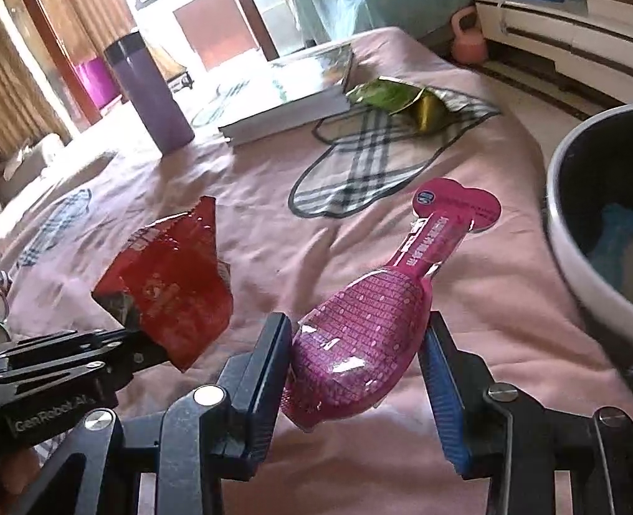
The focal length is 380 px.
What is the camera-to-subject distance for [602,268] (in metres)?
0.216

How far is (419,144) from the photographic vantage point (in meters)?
0.294

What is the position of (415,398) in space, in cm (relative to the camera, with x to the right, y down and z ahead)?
(4.3, 6.4, 15.9)

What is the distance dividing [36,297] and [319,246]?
413 millimetres

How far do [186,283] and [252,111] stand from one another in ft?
1.060

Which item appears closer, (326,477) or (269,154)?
(326,477)

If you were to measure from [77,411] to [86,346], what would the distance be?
0.262ft

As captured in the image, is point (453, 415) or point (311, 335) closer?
point (453, 415)

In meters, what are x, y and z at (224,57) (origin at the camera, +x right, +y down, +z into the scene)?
(-0.945, -1.937, 3.336)

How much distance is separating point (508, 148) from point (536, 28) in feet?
3.985

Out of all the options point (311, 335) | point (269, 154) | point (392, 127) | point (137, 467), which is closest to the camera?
point (137, 467)

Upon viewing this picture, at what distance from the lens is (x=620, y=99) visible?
31.43 inches

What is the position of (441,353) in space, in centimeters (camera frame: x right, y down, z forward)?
(3.2, 2.5, 9.4)

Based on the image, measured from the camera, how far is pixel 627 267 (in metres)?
0.209

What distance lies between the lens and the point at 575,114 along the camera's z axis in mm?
972

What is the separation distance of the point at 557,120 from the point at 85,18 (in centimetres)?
394.3

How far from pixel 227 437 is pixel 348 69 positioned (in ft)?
1.471

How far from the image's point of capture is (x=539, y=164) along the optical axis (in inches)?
9.67

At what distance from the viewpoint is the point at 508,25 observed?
114.8 cm

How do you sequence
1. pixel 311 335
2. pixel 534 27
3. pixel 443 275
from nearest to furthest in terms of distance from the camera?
pixel 311 335 < pixel 443 275 < pixel 534 27

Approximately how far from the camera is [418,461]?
0.140m

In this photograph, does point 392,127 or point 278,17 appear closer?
point 392,127

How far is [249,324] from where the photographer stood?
0.784ft
